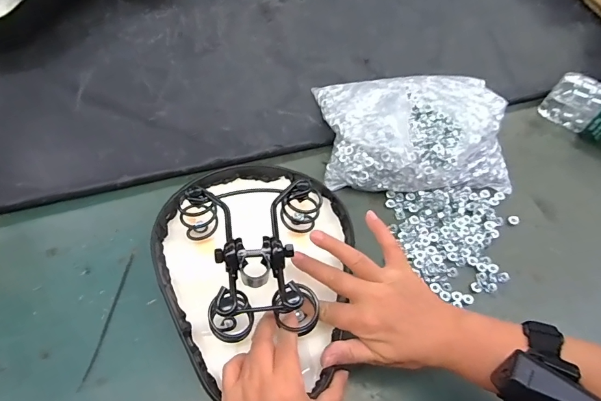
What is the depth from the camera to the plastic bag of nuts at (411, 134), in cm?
54.7
